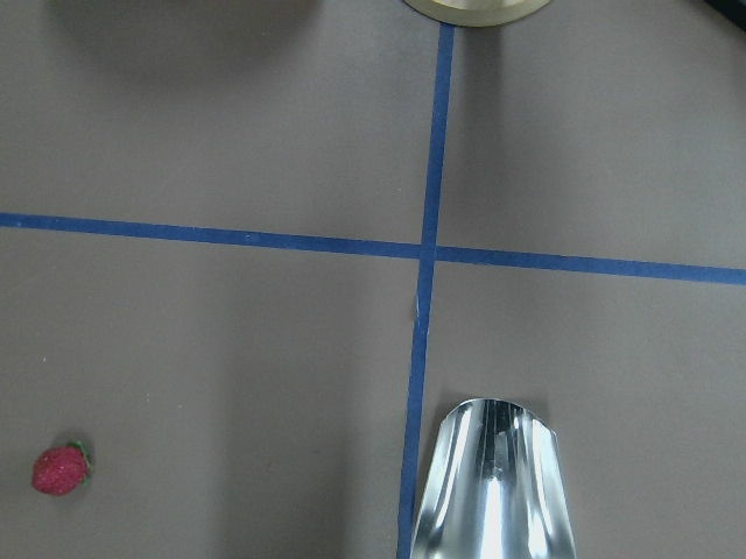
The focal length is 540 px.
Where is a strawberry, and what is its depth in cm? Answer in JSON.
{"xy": [63, 468], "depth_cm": 34.1}
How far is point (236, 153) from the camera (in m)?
0.371
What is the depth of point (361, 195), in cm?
36.4
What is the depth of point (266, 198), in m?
0.368
